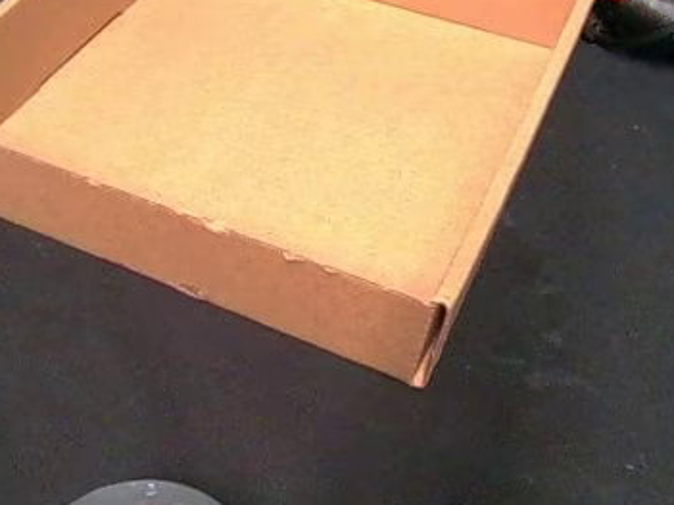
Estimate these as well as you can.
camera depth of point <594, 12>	355 millimeters
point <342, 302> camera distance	216 millimeters
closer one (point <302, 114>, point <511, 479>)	Point <511, 479>
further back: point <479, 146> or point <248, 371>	Point <479, 146>
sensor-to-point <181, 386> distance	222 millimeters
